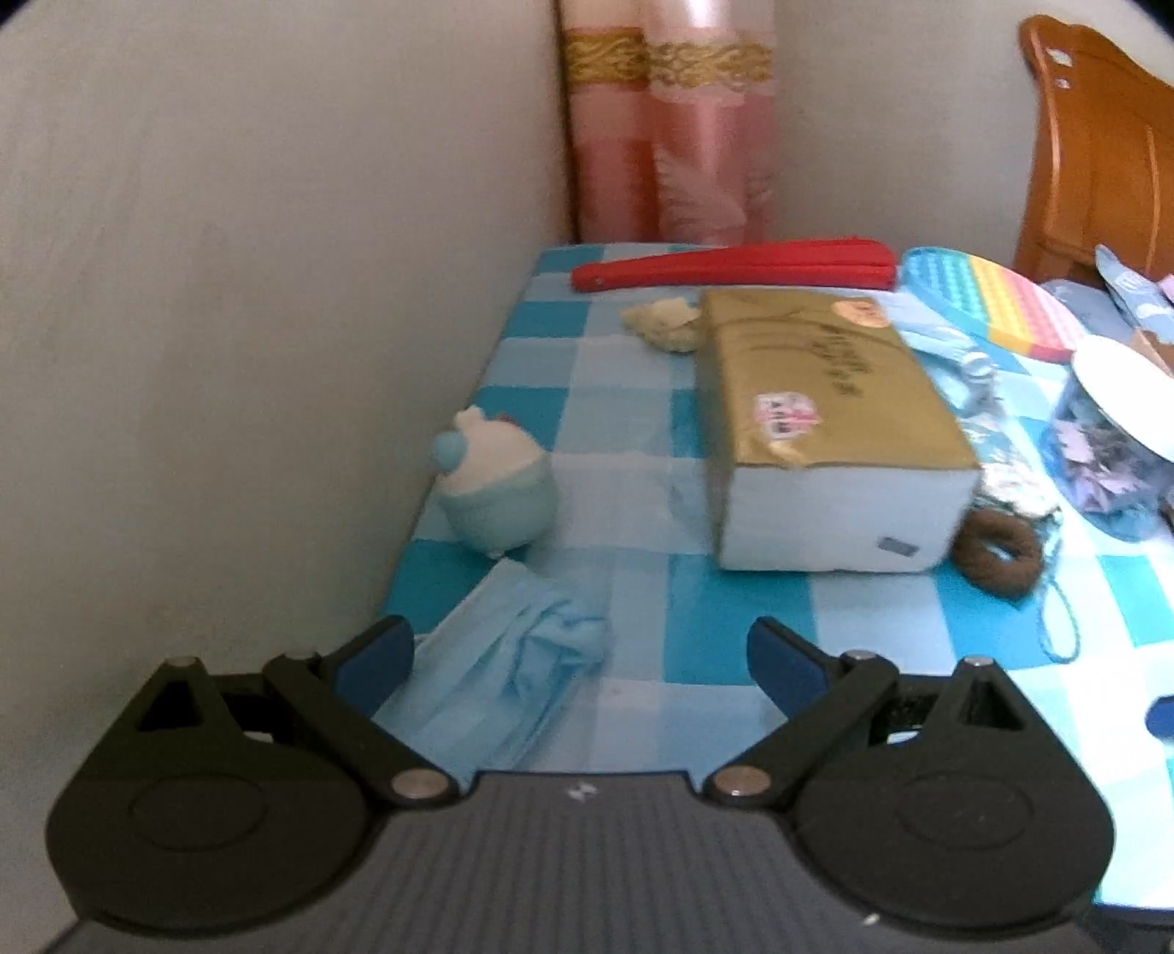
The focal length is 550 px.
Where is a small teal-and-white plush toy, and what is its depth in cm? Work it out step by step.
Pixel: (492, 485)
Endpoints: (465, 410), (520, 545)
Apparent size = √((520 − 465)² + (545 − 410)²) = 146 px
Real size ≈ 5.5 cm
Depth = focal length × real size ÷ apparent size = 550 × 5.5 ÷ 146 = 20.7 cm
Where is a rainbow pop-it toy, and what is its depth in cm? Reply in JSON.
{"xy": [991, 301], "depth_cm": 35.9}
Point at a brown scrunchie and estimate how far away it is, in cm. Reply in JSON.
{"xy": [999, 555], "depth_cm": 18.7}
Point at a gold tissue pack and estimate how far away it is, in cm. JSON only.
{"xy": [815, 412], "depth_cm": 17.2}
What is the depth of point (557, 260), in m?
0.443
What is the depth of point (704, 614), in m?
0.191
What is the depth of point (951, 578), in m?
0.188
